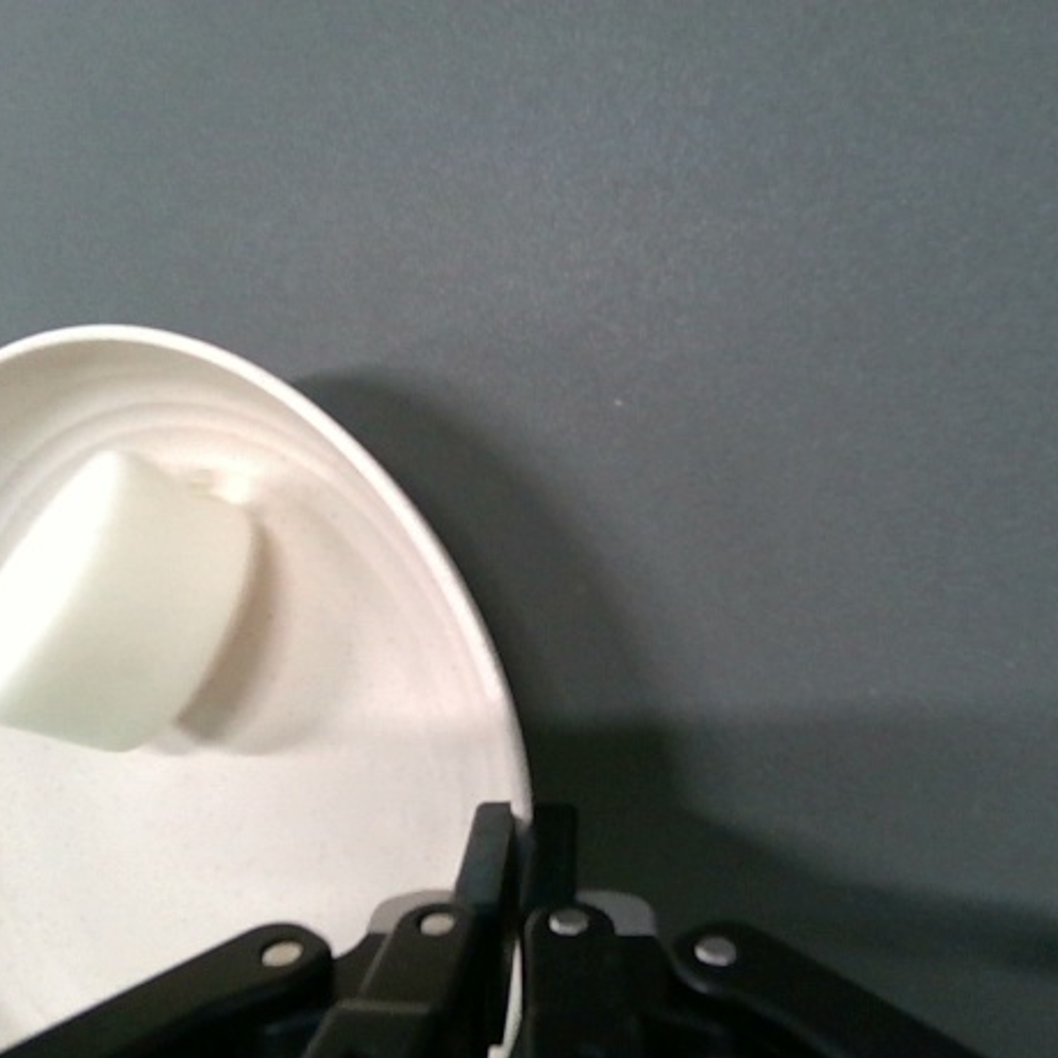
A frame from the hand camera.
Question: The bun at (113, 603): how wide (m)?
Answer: I'd estimate 0.042 m.

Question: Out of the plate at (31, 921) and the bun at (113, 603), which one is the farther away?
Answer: The plate is further away.

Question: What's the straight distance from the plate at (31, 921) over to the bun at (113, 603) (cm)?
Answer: Looks like 10.3 cm.

